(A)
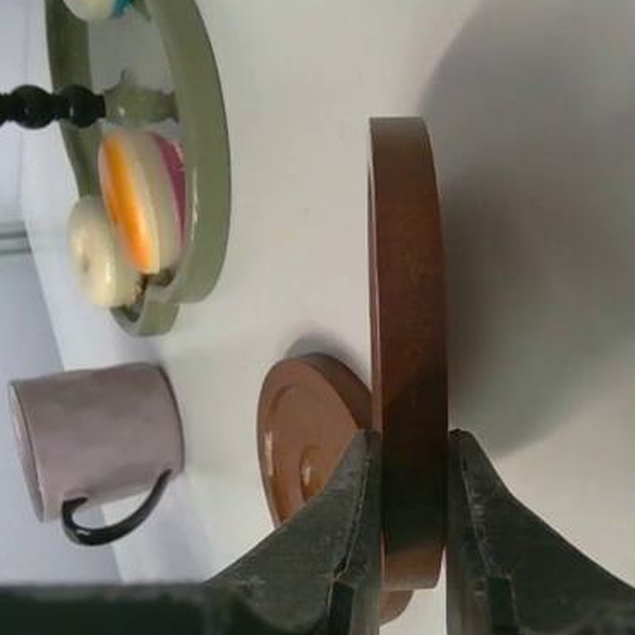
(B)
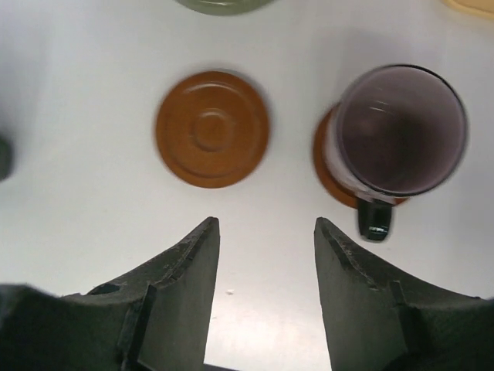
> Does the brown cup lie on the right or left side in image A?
Left
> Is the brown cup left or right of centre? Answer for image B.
Right
